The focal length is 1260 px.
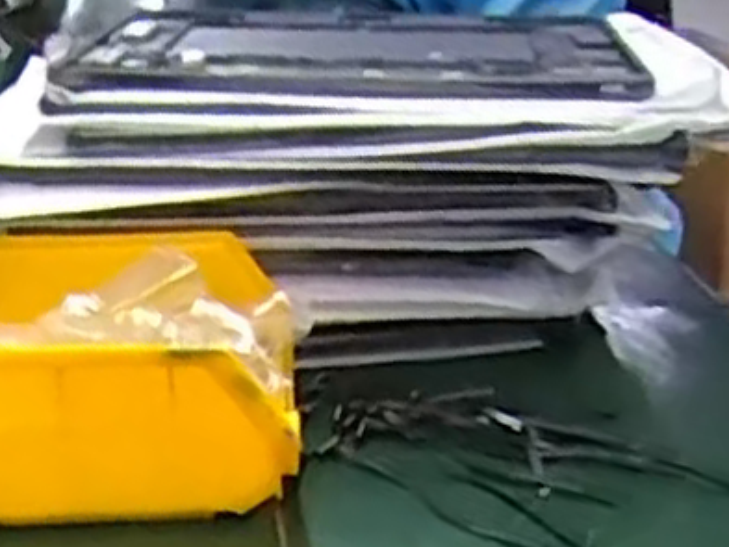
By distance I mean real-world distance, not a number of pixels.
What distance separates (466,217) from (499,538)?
14.1 cm

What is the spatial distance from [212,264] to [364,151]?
76 mm

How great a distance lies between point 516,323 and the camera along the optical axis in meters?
0.549

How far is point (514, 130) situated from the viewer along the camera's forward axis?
1.674 ft

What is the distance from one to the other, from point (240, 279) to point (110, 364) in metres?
0.107

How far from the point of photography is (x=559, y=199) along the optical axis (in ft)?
1.689

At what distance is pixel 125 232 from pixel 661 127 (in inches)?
8.59

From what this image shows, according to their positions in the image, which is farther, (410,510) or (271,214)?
(271,214)

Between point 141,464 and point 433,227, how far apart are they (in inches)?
6.41

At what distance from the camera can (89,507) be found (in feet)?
1.439

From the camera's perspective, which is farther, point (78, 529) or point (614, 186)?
point (614, 186)

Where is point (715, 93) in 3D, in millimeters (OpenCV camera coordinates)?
(141, -72, 513)

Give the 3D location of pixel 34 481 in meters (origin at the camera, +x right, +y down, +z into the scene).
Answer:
(-0.113, 0.071, 0.430)

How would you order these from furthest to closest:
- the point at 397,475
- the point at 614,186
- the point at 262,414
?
the point at 614,186, the point at 397,475, the point at 262,414

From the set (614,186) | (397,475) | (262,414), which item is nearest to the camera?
(262,414)

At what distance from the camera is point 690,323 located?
0.580 meters

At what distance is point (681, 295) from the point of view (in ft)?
1.991

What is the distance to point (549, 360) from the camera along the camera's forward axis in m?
0.545

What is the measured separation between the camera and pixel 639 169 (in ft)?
1.712

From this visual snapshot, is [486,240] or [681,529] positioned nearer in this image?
[681,529]

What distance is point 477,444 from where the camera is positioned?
49.1 cm

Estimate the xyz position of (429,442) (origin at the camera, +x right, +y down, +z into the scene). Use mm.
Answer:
(25, 65, 490)

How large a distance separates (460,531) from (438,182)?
145mm
